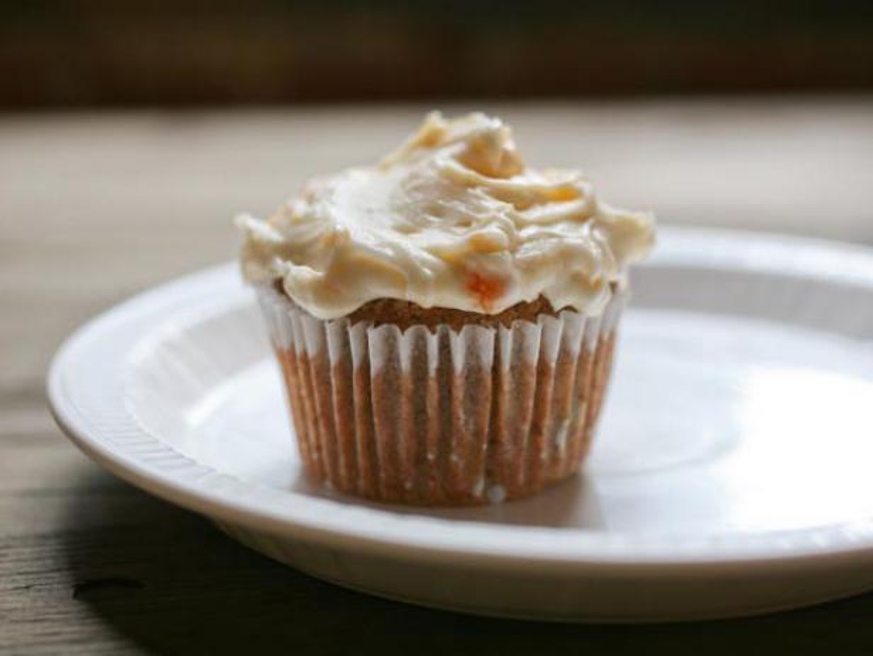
How long is the swirl of frosting, measured along its longest visible side, in meters? Number only.
0.072
How much is the width of the cupcake, in meters? Number only.
0.070
Please report the distance between the lens and the cupcake. In meters, please. Number only.
0.339
What is the Euclidean distance between the cupcake liner at (442, 403) and the cupcake at (445, 318), in meters? Number only.
0.018
